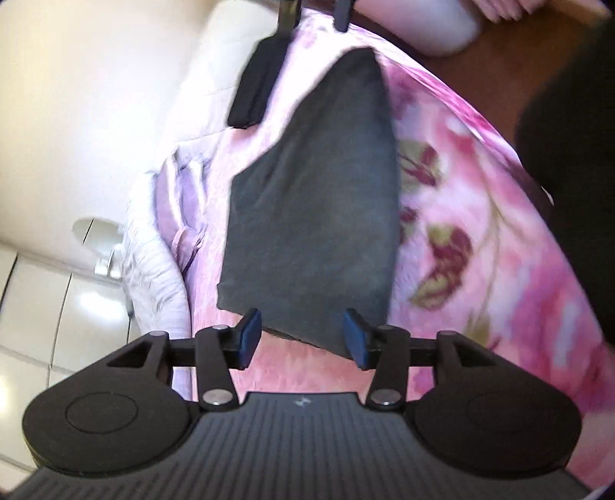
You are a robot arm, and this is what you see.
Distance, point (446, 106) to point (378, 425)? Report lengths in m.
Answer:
0.23 m
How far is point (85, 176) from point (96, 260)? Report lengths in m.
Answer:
0.80 m
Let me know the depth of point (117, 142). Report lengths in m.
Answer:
1.27 m
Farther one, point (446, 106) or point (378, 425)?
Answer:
Point (446, 106)
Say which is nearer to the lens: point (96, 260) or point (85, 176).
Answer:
Point (85, 176)
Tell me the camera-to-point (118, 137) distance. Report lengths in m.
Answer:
1.25 m
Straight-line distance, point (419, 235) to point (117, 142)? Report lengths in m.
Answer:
1.65 m
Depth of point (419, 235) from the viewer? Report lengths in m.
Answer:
0.19 m
